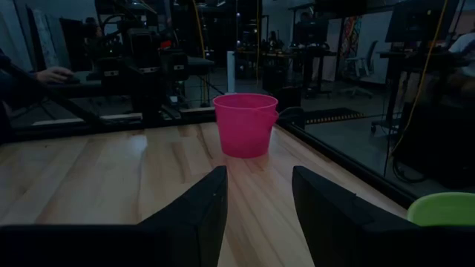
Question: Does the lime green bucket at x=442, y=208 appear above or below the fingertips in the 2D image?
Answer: Below

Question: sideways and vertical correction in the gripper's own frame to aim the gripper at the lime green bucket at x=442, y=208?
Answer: Right: 161 millimetres / down: 74 millimetres

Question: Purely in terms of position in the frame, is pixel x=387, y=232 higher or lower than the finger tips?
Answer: Lower

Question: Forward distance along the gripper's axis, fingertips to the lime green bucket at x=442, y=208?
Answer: Around 72 millimetres

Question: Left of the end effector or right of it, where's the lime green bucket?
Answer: Right

